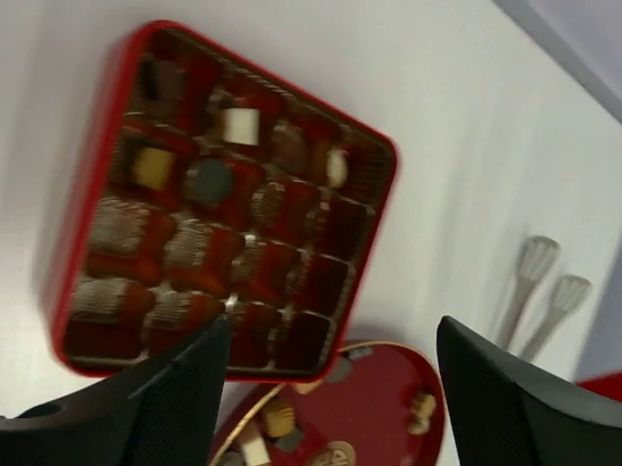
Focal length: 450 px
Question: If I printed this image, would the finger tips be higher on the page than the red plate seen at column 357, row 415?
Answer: Yep

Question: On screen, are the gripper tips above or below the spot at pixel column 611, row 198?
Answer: Below

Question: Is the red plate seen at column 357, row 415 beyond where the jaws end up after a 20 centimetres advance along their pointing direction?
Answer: Nope

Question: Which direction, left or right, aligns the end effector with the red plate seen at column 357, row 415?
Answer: right

